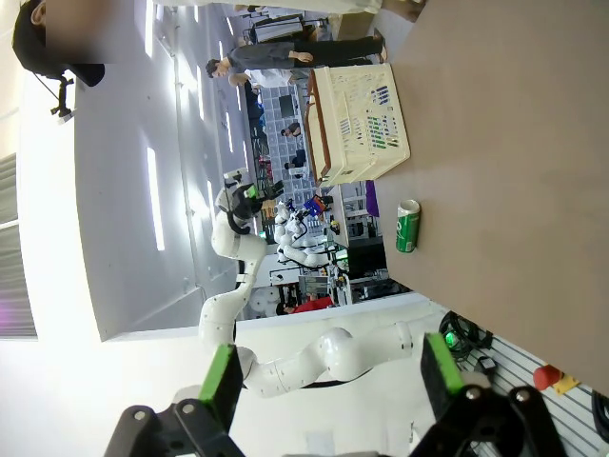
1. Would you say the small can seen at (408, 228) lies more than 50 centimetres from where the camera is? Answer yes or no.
yes
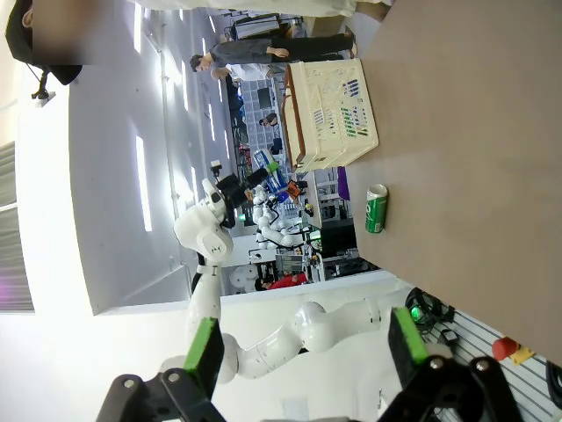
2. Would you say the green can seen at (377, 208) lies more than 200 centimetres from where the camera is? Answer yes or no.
no
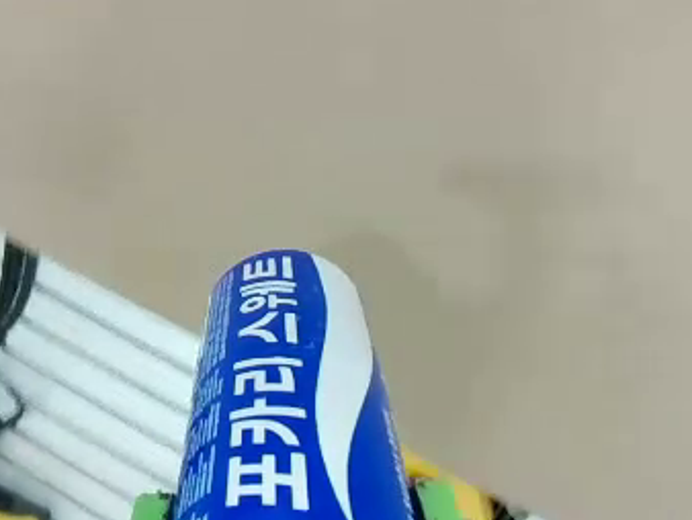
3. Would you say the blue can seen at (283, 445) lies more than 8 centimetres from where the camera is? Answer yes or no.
yes
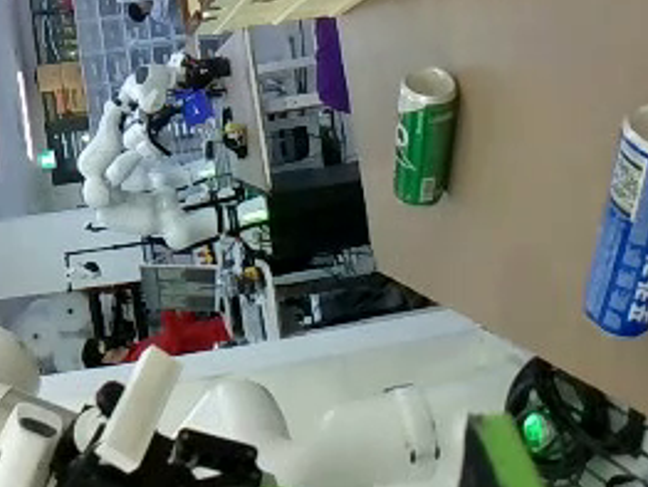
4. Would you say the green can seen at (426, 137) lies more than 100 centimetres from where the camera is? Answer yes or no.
no
